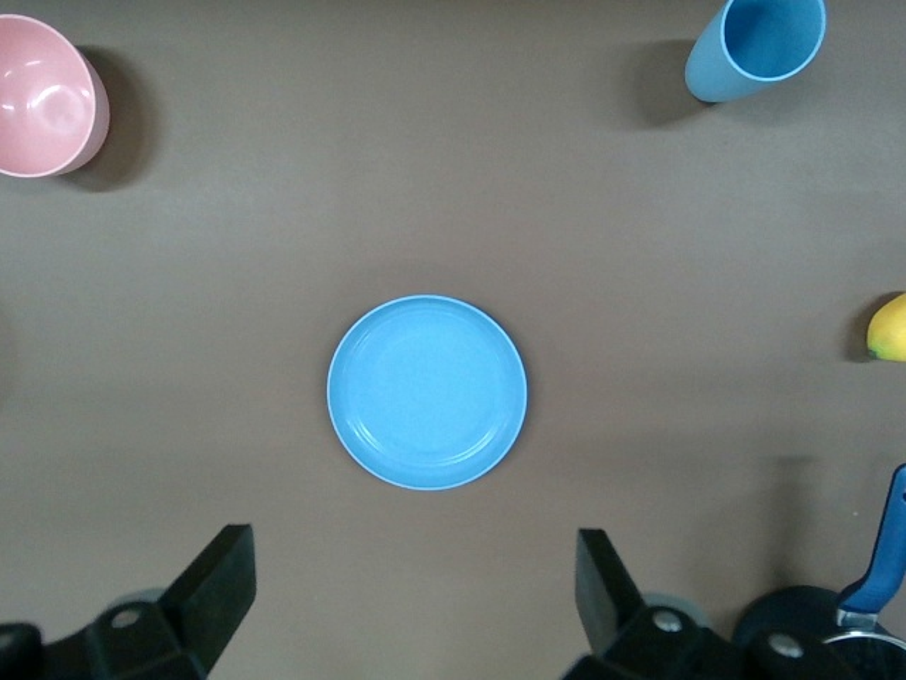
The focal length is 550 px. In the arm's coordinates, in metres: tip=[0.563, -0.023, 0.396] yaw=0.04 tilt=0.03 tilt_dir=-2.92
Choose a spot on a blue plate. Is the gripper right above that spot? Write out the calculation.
Blue plate: at (426, 391)
Going straight down, the gripper lands at: (454, 353)
Error right in the image: about -0.030 m
Error up in the image: about -0.040 m
Image right, in the arm's axes = (cos(yaw), sin(yaw)) = (cos(0.04), sin(0.04)) = (0.999, 0.040)
Image up, in the arm's axes = (-sin(yaw), cos(yaw)) = (-0.040, 0.999)
Move = error right * image right + error up * image up = -0.030 * (0.999, 0.040) + (-0.040) * (-0.040, 0.999) = (-0.028, -0.041) m
New position = tip + move = (0.563, -0.023) + (-0.028, -0.041) = (0.535, -0.064) m
Length of the move = sqrt((-0.028)^2 + (-0.041)^2) = 0.050 m
Lined up (within 0.02 m)? 0.050 >= 0.02, so no
